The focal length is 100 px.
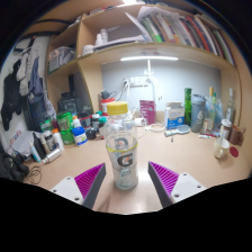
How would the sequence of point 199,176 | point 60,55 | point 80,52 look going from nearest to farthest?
point 199,176 → point 80,52 → point 60,55

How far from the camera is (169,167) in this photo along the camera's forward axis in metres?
0.300

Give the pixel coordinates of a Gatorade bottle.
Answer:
[122, 149]

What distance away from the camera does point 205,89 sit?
58.9 centimetres

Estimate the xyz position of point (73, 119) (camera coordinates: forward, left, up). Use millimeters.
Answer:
(524, 314, 33)

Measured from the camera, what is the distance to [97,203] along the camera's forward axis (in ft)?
0.633

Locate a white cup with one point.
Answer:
[221,150]

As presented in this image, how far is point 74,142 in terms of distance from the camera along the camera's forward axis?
0.509m

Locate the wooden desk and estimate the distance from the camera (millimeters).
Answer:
(191, 158), 313 millimeters

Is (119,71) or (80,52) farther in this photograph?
(119,71)

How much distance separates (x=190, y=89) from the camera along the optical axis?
483mm

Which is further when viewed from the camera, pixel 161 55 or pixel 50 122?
pixel 50 122

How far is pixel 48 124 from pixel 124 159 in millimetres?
570

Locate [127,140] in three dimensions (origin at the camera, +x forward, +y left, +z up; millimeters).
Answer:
(181, -2, -27)

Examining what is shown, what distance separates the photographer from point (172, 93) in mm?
698

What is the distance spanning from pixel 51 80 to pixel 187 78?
1122 mm

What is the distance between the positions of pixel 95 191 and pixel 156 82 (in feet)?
2.572

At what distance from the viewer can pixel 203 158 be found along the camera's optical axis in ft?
0.961

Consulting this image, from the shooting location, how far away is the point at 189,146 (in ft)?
1.254

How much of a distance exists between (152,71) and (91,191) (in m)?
0.800
